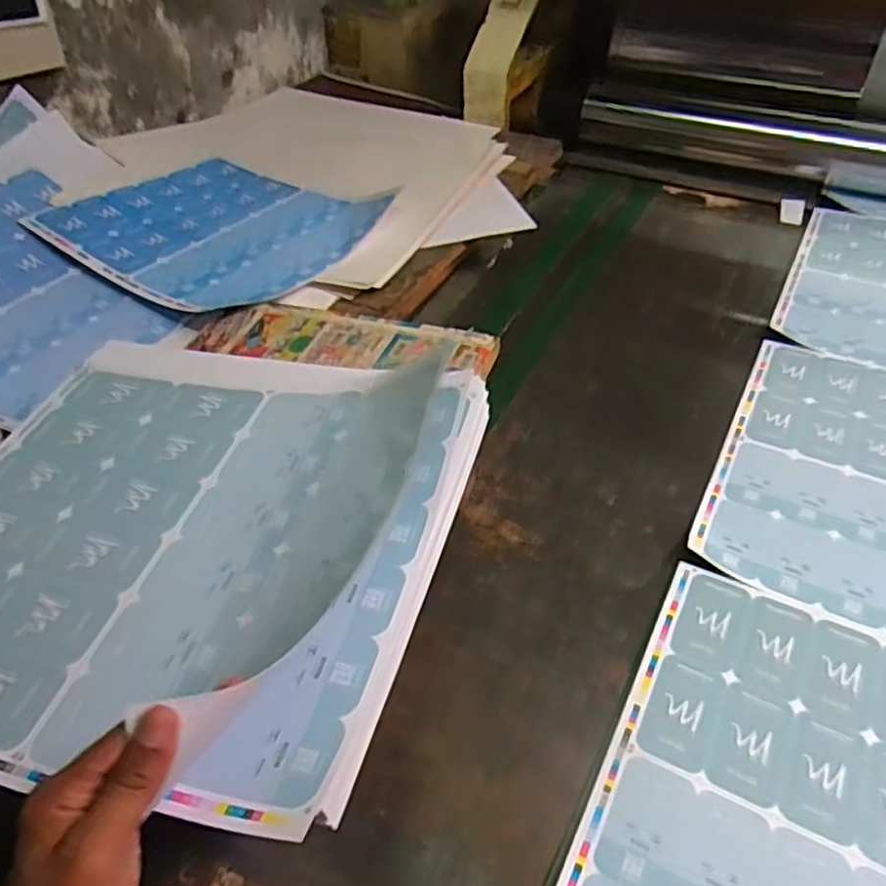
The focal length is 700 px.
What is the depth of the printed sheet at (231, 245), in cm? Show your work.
Edges: (58, 250), (395, 192)
Real size ≈ 46.9 cm
Size in pixels = √((395 - 58)² + (250 - 192)²) = 342 px
Depth = focal length × real size / size in pixels = 700 × 46.9 / 342 = 96.0 cm
